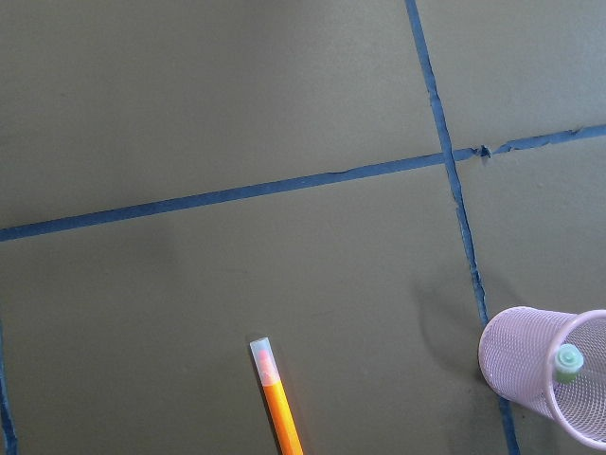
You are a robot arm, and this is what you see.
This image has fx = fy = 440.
Q: Tell me how far into the scene the point at (x=397, y=318) sits, measured from the camera. Tell me briefly.
A: The camera depth at the point at (x=397, y=318) is 381 mm.
Q: How far from the camera would you say the point at (x=117, y=72) is? Answer in a sentence.
A: In this image, the depth of the point at (x=117, y=72) is roughly 383 mm.
Q: what depth is the point at (x=85, y=179) at
Answer in a sentence.
A: In this image, the depth of the point at (x=85, y=179) is roughly 371 mm.
Q: Work out how far the point at (x=235, y=99) is from the camera's viewpoint. Answer in a sentence.
A: The point at (x=235, y=99) lies at roughly 390 mm from the camera.
Q: Guess how far the point at (x=188, y=282) is from the lens. Answer in a sentence.
A: The point at (x=188, y=282) has a depth from the camera of 369 mm.
